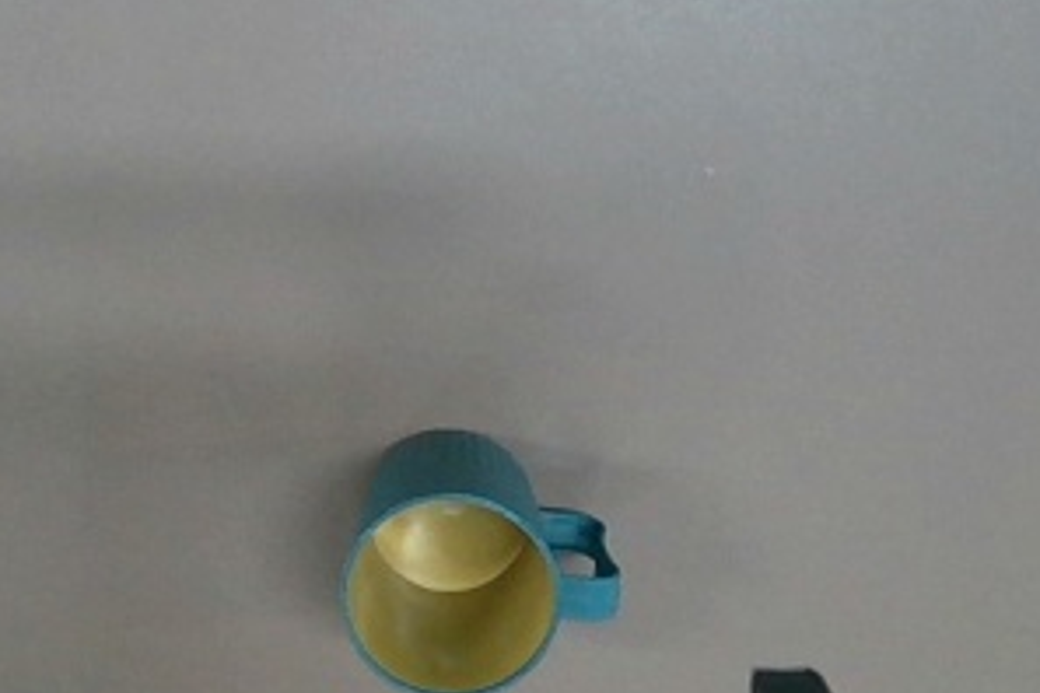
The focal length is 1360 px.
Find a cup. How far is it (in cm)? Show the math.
Location: (460, 593)
Edges: (368, 505), (549, 643)
Size in pixels = √((549 − 368)² + (643 − 505)²) = 228 px
True size ≈ 9.0 cm
Depth = focal length × true size / size in pixels = 1360 × 9.0 / 228 = 53.7 cm
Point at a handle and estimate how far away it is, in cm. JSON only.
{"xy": [579, 533], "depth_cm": 56.5}
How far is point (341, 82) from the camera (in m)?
0.57
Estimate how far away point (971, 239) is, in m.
0.58
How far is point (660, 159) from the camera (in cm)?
57.6
